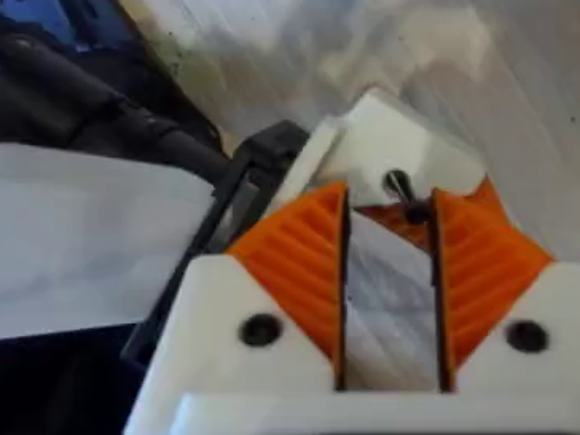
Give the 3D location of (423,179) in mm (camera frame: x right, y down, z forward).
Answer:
(46, -13, 200)

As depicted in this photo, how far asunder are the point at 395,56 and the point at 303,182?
0.19 metres

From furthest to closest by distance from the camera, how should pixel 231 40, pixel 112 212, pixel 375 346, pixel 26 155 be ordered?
pixel 375 346 > pixel 231 40 > pixel 112 212 > pixel 26 155

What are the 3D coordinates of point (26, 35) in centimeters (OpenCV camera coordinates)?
(-10.4, -7.3, 24.7)

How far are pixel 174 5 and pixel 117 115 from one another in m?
0.19

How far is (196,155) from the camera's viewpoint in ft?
0.75

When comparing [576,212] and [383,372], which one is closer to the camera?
[576,212]

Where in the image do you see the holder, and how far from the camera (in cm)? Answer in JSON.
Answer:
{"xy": [376, 134], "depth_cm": 19.8}

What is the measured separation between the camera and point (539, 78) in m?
0.33

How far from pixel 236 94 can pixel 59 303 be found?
24.1 centimetres

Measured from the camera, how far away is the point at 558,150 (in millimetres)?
343

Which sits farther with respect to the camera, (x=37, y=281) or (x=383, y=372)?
(x=383, y=372)

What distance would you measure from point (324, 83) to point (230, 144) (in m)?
0.08

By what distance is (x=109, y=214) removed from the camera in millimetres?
186

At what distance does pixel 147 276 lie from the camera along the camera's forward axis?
0.682ft

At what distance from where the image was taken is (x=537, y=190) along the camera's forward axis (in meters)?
0.36

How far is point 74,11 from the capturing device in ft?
1.34

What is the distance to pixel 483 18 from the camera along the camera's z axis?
0.33 m
